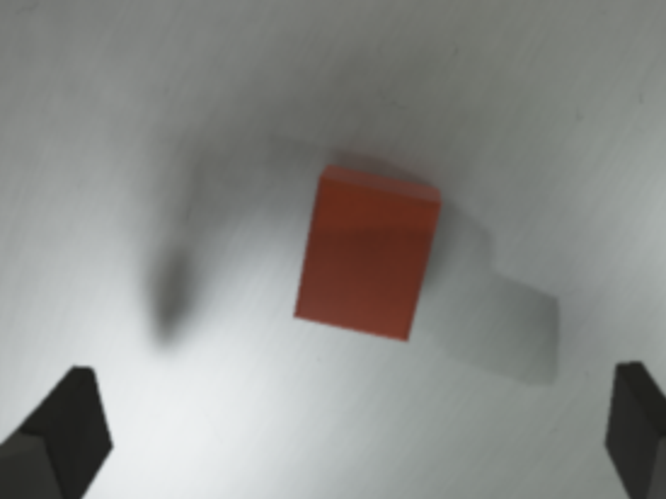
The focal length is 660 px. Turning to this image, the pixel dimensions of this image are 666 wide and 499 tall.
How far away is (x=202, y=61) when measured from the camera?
119 mm

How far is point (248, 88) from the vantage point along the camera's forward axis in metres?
0.119

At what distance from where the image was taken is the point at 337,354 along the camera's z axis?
0.438 ft

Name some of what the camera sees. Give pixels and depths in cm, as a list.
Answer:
- block (366, 253): 11.1 cm

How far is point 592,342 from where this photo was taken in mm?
127

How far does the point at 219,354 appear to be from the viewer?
0.137m
